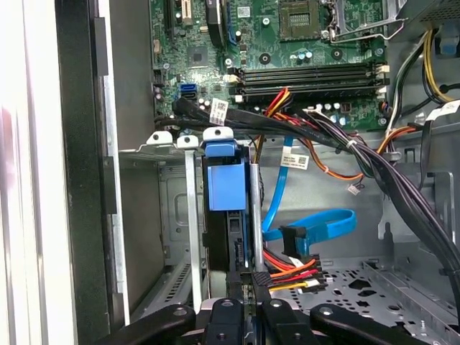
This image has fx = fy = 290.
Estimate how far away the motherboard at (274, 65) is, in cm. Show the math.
Actual span ≈ 23.8 cm
Opposite edges: (152, 65), (384, 65)
Span in the image = 384 - 152 = 232 px
Depth = focal length * actual span / span in the image = 290 * 23.8 / 232 = 29.8 cm
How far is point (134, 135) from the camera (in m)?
0.227
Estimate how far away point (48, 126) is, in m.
0.330
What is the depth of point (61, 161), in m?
0.330
